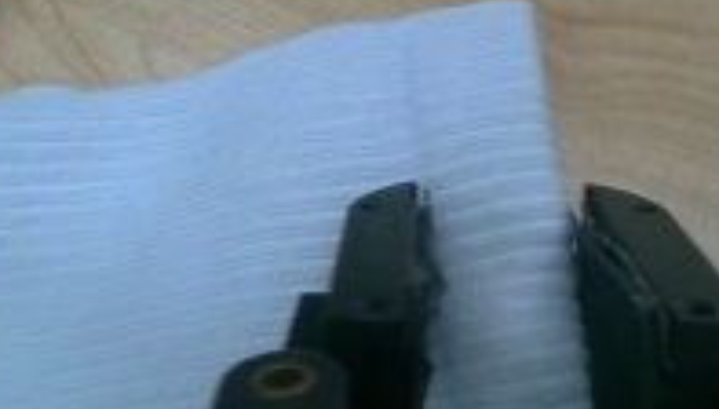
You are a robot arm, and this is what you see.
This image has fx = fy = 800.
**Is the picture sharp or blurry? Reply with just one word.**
Blurry

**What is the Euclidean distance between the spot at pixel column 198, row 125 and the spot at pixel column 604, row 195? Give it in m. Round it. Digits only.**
0.06

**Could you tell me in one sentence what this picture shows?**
A dark two-fingered gripper is positioned around the edge of a white ribbed piece of fabric lying on a light wood-grain surface.

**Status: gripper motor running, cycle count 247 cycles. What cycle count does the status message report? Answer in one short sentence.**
The status message reports 247 cycles.

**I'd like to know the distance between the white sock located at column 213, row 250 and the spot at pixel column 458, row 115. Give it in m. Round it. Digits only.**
0.03

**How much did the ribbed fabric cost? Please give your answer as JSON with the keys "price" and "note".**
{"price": null, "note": "The price can't be told from the photo."}

